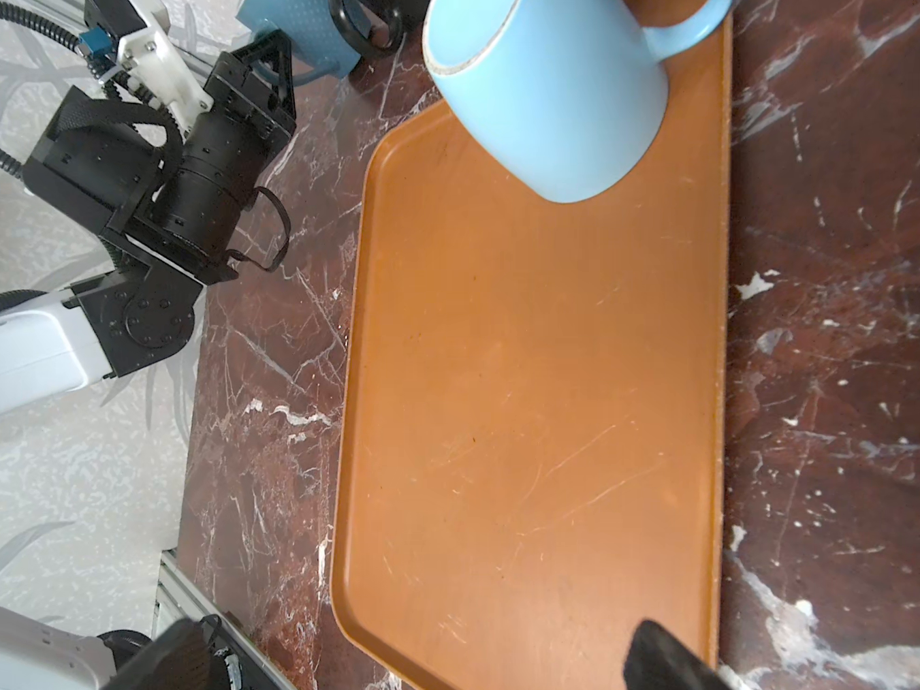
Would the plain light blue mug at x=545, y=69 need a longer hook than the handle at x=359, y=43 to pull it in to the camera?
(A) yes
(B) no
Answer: B
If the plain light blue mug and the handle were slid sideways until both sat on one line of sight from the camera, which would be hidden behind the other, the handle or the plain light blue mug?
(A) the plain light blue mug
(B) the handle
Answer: B
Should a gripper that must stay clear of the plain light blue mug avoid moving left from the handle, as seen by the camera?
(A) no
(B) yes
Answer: A
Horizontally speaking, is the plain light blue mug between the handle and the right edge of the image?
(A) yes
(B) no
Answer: A
